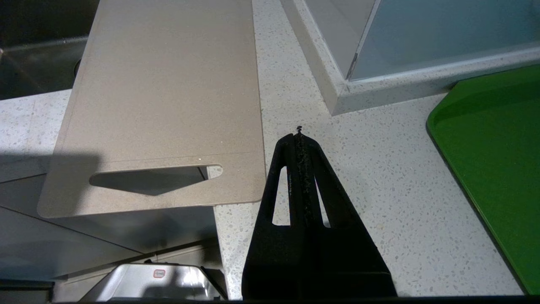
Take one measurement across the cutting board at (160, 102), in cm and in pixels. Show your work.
Actual size ≈ 26.4 cm
Edge pixels: (66, 110), (258, 94)
Size in pixels = √((258 - 66)² + (110 - 94)²) = 193 px
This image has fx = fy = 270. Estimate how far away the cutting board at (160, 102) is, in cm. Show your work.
Distance from the camera = focal length · actual size / size in pixels = 270 · 26.4 / 193 = 36.9 cm
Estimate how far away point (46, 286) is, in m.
0.95
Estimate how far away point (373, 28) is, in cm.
26.4
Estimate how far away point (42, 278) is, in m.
0.90
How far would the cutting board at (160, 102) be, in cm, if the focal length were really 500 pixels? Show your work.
Distance from the camera = focal length · actual size / size in pixels = 500 · 26.4 / 193 = 68.4 cm
